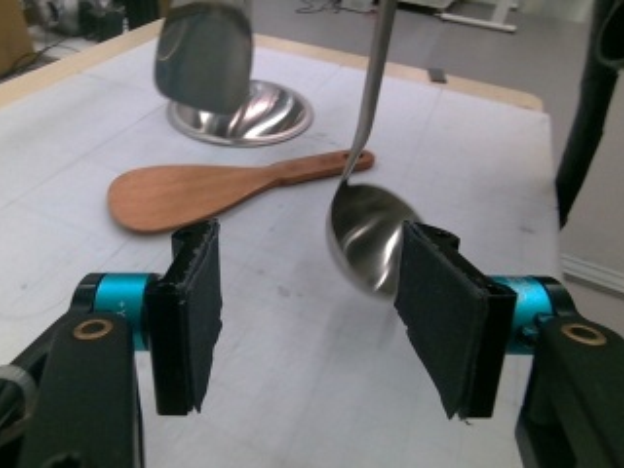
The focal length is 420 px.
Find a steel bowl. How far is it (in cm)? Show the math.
Position in the image: (273, 117)
Edge pixels: (168, 113), (312, 113)
Apparent span = 312 - 168 = 144 px
Real span ≈ 14.5 cm
Distance = focal length · real span / apparent span = 420 · 14.5 / 144 = 42.3 cm
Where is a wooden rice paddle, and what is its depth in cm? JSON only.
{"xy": [164, 197], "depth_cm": 31.3}
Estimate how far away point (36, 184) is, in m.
0.327
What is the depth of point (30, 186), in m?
0.326
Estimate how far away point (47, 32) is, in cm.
216.4
